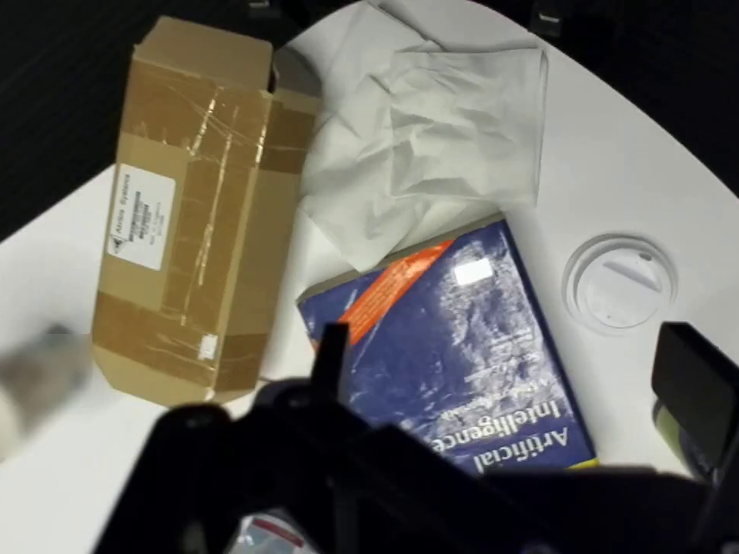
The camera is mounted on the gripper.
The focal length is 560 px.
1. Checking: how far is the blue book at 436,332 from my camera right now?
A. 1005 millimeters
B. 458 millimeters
B
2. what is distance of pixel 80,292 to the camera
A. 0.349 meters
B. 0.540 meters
B
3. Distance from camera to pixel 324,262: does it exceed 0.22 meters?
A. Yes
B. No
A
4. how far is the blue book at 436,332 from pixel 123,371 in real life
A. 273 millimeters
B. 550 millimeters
A
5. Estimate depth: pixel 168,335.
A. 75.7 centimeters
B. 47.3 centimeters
B
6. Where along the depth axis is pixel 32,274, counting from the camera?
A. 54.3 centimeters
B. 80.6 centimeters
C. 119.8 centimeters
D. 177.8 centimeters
A
